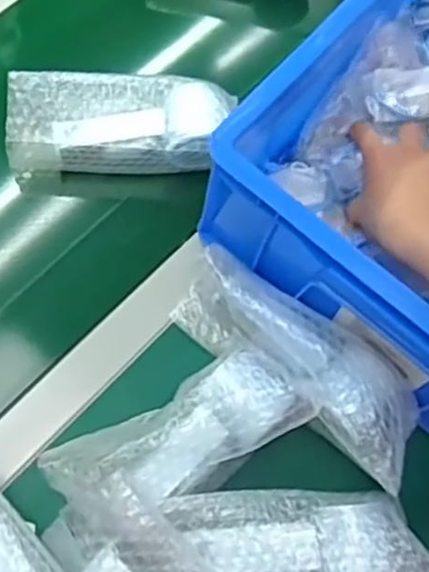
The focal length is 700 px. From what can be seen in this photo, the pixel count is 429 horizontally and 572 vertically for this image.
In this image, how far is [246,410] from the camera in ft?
1.701

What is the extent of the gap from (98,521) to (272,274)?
230 mm

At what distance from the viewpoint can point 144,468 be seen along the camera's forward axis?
51.4 cm

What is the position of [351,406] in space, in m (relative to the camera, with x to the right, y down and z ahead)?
(0.096, 0.085, 0.526)

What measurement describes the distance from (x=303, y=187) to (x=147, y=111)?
148 mm

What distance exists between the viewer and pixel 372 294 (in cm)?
46.8

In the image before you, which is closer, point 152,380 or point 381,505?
point 381,505

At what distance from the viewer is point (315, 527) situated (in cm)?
50.5

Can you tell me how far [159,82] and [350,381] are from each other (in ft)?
0.949

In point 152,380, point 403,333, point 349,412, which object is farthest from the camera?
point 152,380

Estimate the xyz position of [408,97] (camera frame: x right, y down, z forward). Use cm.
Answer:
(16.4, -16.1, 60.5)

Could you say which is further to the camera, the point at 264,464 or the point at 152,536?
the point at 264,464

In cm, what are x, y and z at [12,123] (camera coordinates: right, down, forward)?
(-17.0, -13.7, 57.0)

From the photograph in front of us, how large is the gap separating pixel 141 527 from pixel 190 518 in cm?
4.3

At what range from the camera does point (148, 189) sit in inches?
26.30

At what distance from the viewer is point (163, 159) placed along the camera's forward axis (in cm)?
61.3

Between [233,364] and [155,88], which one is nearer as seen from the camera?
[233,364]

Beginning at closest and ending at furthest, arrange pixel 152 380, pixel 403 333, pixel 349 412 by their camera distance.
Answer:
pixel 403 333 → pixel 349 412 → pixel 152 380

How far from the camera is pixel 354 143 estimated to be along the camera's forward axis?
0.589 meters

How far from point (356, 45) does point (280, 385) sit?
0.279 m

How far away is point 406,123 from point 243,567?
362 mm

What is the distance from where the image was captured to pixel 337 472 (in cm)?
55.8

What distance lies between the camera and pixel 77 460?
51.3 cm
